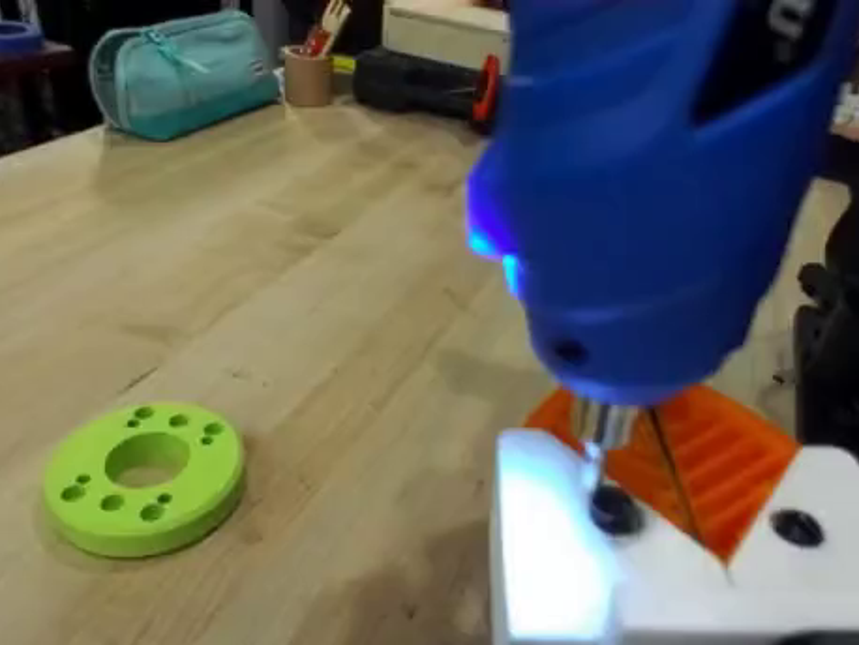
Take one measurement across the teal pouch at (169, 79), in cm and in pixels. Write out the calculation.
Real span ~ 20.1 cm
Edges: (94, 93), (270, 62)
Span in pixels = sqrt((270 - 94)**2 + (93 - 62)**2) = 179 px
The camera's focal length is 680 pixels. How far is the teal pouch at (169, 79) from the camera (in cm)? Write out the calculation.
Depth = focal length * real span / span in pixels = 680 * 20.1 / 179 = 76.4 cm
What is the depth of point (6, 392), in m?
0.383
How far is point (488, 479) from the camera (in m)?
0.377
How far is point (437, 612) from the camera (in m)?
0.308
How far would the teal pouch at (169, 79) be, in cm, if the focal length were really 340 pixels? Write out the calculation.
Depth = focal length * real span / span in pixels = 340 * 20.1 / 179 = 38.2 cm
